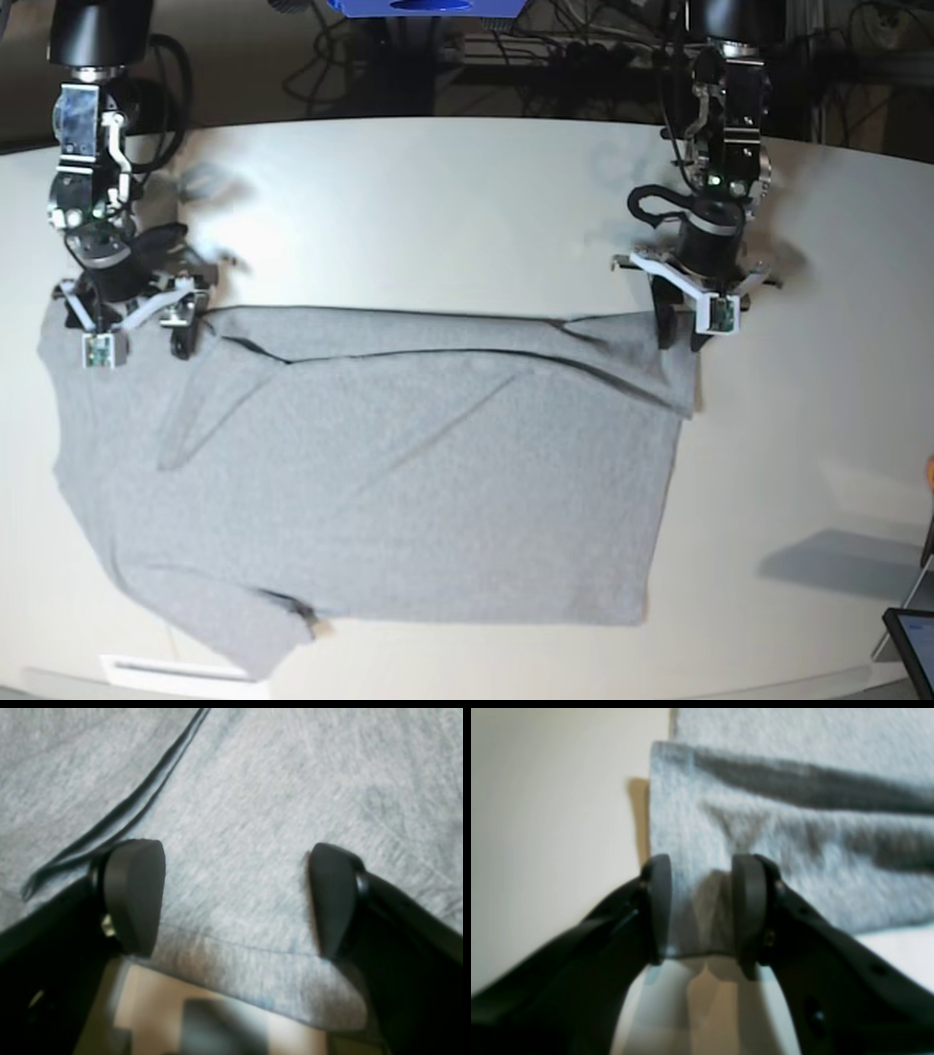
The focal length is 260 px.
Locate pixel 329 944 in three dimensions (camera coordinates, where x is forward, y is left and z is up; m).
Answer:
(0.085, -0.032, -0.020)

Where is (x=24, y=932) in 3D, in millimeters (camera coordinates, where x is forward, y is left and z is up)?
(59, 46, -11)

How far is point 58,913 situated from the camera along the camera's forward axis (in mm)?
65

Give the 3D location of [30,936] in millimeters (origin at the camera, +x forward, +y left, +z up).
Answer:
(58, 44, -12)

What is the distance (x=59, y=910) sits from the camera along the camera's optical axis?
65 millimetres

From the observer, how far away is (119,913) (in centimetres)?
7.4

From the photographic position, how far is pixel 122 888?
72mm

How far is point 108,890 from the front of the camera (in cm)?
7.2

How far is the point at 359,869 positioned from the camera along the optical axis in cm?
7.4

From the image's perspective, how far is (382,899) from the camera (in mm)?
68

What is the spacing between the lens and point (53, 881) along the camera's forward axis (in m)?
0.093

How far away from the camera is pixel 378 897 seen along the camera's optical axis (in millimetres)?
69
